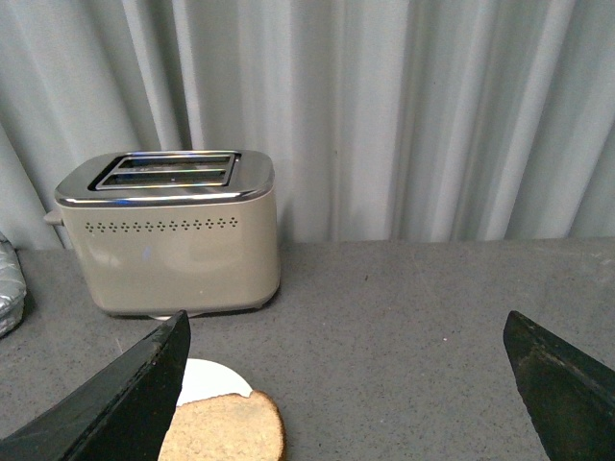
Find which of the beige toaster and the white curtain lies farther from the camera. The white curtain.
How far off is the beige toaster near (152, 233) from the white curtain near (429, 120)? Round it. 45 centimeters.
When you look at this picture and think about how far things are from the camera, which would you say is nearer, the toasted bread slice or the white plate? The toasted bread slice.
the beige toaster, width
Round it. 24 centimeters.
